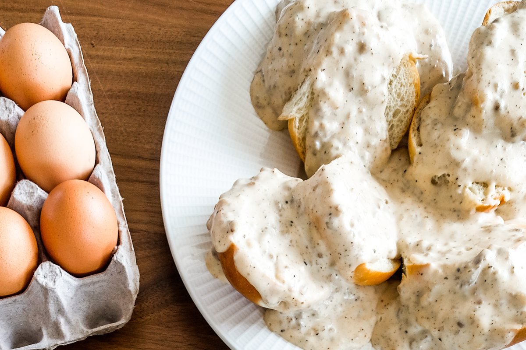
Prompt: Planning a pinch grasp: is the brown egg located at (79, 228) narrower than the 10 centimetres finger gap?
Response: Yes

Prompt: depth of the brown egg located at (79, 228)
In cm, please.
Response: Roughly 42.3 centimetres

